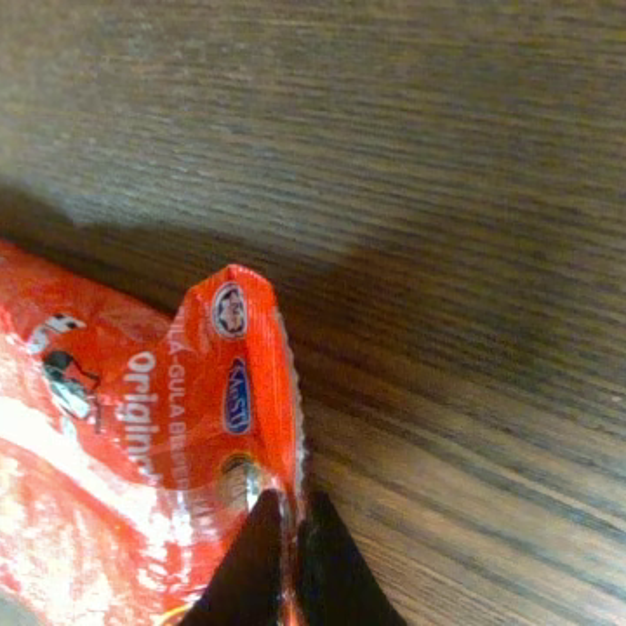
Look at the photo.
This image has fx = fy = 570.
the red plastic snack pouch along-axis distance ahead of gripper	1.5 cm
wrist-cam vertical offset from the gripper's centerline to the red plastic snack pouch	up: 1.0 cm
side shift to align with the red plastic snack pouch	left: 3.5 cm
